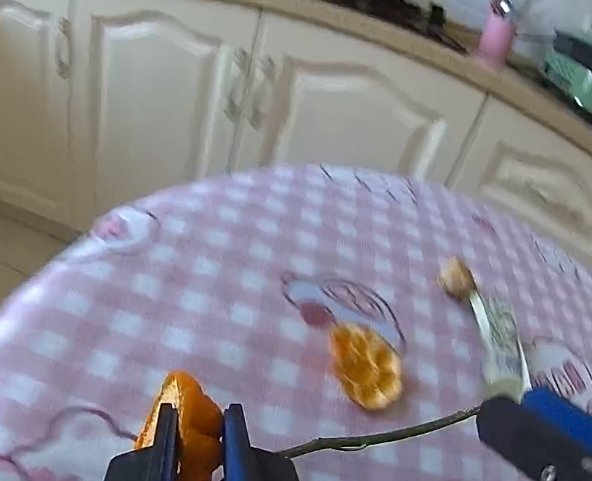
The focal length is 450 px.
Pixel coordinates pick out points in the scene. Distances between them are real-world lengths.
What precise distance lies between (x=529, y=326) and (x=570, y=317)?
0.065m

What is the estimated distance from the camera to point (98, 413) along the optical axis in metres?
0.145

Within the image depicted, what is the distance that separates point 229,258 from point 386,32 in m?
0.618

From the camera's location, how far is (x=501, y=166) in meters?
0.762

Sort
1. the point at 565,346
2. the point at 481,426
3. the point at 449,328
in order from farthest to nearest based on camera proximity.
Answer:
1. the point at 565,346
2. the point at 449,328
3. the point at 481,426

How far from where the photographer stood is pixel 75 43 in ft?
2.708

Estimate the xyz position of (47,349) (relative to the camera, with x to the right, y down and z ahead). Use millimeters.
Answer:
(-100, 43, 158)

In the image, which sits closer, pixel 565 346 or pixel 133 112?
pixel 565 346

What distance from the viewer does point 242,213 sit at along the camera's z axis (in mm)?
269

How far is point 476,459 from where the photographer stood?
181mm

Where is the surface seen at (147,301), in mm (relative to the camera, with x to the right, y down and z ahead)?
(-68, 27, 196)

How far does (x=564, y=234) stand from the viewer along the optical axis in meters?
0.784

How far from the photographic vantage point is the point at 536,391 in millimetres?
157

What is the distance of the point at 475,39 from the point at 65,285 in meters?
1.220

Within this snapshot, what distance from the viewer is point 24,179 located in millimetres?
1079

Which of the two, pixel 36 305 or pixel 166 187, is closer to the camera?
pixel 36 305

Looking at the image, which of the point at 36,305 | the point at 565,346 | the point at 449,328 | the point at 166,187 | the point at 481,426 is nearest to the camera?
the point at 481,426

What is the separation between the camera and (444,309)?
260 mm

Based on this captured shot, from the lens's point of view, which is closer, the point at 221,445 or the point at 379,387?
the point at 221,445

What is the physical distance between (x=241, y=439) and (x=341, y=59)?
748mm

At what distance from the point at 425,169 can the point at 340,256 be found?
0.603 metres

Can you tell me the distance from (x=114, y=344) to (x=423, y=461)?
0.143m

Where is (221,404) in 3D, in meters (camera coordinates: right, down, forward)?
(-0.028, 0.064, 0.166)
